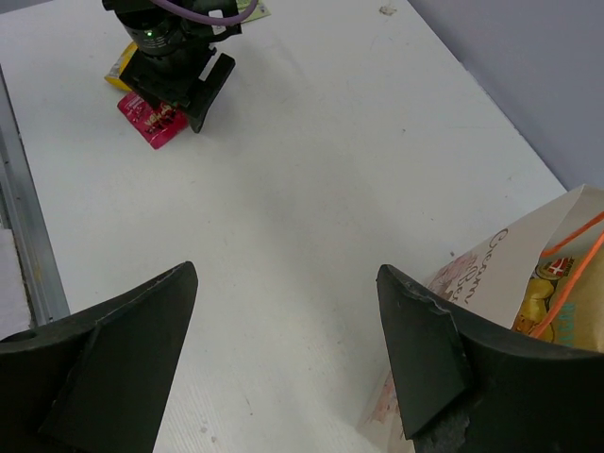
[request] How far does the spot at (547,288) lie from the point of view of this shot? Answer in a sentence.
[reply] The spot at (547,288) lies at roughly 280 millimetres from the camera.
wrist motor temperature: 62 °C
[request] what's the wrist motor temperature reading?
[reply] the wrist motor is reading 62 °c.
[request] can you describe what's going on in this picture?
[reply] a pair of open black gripper fingers is over a white tabletop, with a pale bag with orange handles on the right that has some shiny gold items inside. at the top left, another black gripper with a purple cable is over a small red packet, with something yellow next to it.
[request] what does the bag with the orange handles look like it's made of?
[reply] paper or thin card
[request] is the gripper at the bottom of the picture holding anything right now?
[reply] no, its two fingers are open with nothing held between them, though the right one is right by the bag.
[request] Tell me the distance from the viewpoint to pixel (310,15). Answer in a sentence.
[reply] From where the picture was taken, pixel (310,15) is about 665 millimetres away.
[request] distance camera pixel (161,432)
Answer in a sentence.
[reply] Pixel (161,432) appears at a camera distance of 412 millimetres.
